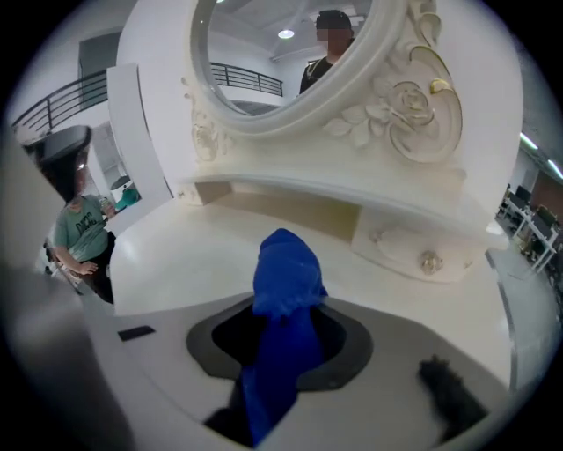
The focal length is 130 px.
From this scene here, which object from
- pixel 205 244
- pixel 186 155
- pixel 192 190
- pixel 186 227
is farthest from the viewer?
pixel 186 155

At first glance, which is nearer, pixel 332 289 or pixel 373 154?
pixel 332 289

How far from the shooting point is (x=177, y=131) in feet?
1.50

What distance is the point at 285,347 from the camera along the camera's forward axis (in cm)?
6.3

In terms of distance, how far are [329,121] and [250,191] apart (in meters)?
0.27

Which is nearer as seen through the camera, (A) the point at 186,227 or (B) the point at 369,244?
(B) the point at 369,244

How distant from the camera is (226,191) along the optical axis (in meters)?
0.39

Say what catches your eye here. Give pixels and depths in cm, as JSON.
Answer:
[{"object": "raised back ledge", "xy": [290, 183], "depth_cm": 14.8}]

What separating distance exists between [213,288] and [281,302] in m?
0.12

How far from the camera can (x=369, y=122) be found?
146 mm

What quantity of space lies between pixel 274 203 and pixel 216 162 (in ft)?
0.85

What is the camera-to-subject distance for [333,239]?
0.19 m

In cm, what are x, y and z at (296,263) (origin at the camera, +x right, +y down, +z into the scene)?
(1.0, 2.7, 9.4)

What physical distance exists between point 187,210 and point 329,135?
0.41 meters

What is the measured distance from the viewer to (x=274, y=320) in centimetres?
7.2

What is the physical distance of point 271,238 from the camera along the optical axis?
0.11 m

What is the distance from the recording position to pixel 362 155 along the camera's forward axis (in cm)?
18.0

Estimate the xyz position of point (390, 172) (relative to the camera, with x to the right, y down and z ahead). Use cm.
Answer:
(17.0, -8.7, 16.8)
